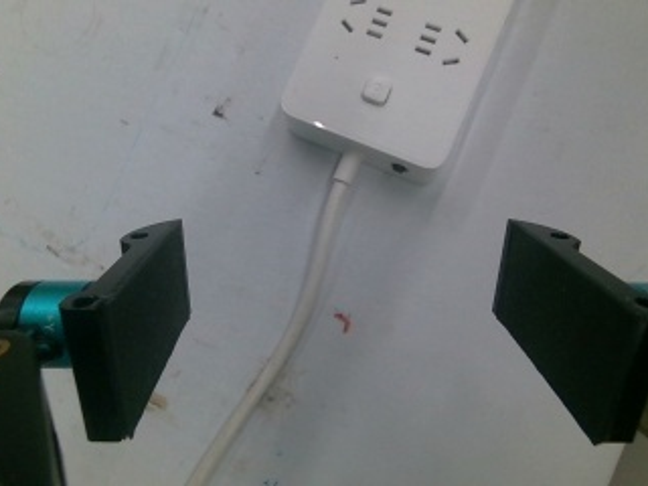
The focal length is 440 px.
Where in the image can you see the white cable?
(310, 294)

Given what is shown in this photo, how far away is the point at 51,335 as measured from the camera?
76 millimetres

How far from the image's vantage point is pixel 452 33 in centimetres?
21.3

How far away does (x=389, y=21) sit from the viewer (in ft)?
0.707

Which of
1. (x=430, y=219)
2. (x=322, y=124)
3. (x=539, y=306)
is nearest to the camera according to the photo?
(x=539, y=306)

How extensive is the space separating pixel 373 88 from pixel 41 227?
20.4cm

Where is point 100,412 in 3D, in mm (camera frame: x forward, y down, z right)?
(74, 29, -39)

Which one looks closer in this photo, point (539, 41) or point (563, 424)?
point (563, 424)

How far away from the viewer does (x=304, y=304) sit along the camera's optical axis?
0.758 feet

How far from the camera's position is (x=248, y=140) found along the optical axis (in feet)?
0.803

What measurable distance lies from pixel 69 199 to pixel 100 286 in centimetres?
20.9

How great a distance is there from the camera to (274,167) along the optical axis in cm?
24.2

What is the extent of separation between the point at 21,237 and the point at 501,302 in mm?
261

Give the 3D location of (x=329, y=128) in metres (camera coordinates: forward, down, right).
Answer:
(0.211, -0.055, 0.002)

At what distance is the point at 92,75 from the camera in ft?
0.843

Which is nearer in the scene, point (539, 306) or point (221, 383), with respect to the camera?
point (539, 306)

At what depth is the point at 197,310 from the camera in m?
0.237

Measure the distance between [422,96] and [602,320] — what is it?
0.513 feet
